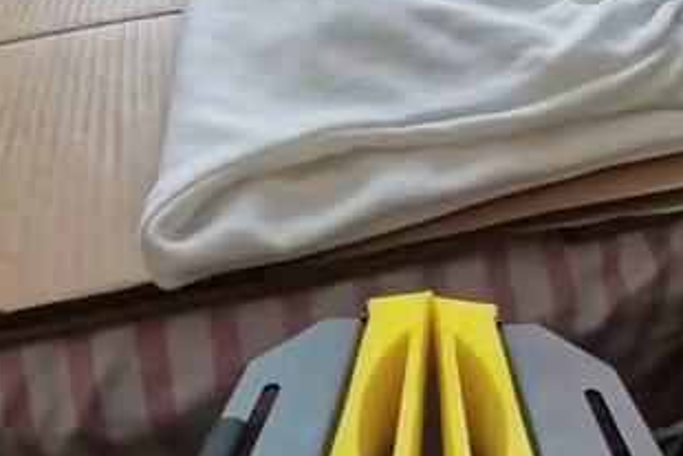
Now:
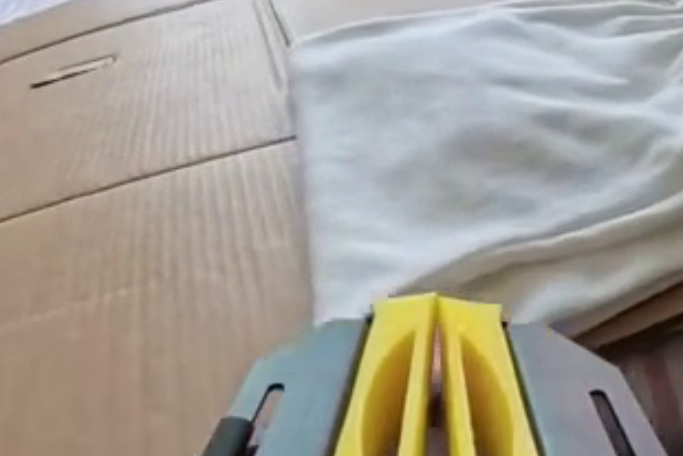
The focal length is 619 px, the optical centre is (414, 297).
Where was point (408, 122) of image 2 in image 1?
[289, 2]
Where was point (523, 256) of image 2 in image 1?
[372, 141]
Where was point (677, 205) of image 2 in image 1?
[538, 113]
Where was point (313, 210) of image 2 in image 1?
[181, 78]
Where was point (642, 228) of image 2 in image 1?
[499, 129]
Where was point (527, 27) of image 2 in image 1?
out of view
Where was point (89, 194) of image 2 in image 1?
out of view
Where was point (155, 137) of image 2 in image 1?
[50, 0]
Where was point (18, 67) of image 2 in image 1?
out of view
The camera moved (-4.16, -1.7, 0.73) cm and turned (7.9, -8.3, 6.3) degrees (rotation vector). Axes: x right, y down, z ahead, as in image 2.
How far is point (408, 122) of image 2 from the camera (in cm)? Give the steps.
Match in image 1: (289, 2)
Lens distortion: too large to triangulate
Depth by eye ≈ 42.6 cm
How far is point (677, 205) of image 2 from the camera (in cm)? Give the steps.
Match in image 1: (538, 113)
Lens distortion: too large to triangulate
Depth by eye ≈ 35.4 cm
